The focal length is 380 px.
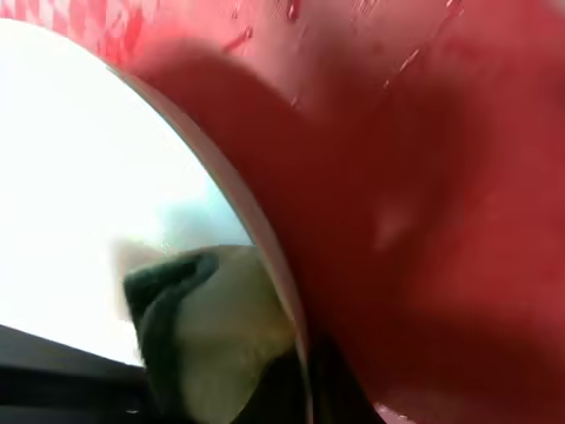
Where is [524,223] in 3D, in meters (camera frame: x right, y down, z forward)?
(0.040, 0.002, 0.060)

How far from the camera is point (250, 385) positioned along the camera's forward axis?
0.261ft

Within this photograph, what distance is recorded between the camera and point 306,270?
3.74 inches

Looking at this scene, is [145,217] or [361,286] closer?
[361,286]

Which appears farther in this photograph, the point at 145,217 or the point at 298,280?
the point at 145,217

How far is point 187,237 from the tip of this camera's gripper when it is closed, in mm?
46

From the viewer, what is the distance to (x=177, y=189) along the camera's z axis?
108 mm

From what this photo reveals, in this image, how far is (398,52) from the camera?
6.8cm

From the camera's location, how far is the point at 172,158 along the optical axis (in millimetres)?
106

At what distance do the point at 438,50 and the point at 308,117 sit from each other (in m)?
0.031

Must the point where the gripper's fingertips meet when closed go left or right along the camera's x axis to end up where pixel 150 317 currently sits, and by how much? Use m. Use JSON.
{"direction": "left", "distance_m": 0.035}

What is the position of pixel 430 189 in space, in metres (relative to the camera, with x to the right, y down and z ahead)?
(0.028, -0.004, 0.069)

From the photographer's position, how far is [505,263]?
0.208 ft

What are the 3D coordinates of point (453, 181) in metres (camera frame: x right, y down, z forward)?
(0.031, -0.005, 0.066)

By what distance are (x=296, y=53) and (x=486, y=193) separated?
0.050 m

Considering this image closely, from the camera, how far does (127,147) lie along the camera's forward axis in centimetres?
11.5

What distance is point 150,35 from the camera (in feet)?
0.384

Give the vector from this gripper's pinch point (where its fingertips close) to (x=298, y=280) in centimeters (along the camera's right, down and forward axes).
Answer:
(-0.2, -1.7, 0.3)

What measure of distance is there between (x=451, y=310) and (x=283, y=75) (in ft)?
0.203

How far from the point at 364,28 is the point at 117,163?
0.083 metres

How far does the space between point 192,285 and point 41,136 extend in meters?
0.091

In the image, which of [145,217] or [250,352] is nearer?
[250,352]

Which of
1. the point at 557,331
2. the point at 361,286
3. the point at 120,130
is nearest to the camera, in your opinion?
the point at 557,331

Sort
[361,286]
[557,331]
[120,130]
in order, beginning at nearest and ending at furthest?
[557,331] → [361,286] → [120,130]

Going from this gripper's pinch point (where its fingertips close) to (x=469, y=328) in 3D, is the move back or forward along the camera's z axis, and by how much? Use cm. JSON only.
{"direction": "back", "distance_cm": 2.4}

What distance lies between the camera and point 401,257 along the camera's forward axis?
77 mm
